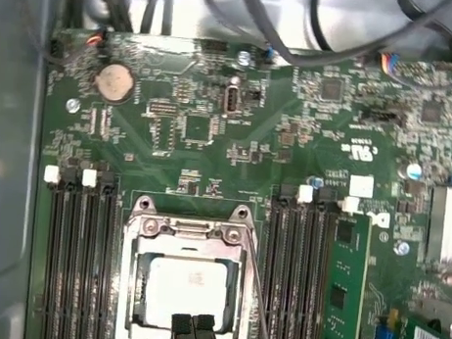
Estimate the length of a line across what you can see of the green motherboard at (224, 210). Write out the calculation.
Physical size ~ 22.6 cm
Edge pixels: (36, 210), (431, 210)
Size in pixels = 431 - 36 = 395 px
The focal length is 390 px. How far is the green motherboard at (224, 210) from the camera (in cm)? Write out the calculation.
Distance from the camera = focal length * physical size / size in pixels = 390 * 22.6 / 395 = 22.3 cm
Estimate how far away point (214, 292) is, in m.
0.214
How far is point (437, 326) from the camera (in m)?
0.183
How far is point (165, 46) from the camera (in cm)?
22.1
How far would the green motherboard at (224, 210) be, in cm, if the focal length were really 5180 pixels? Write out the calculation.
Distance from the camera = focal length * physical size / size in pixels = 5180 * 22.6 / 395 = 296.4 cm
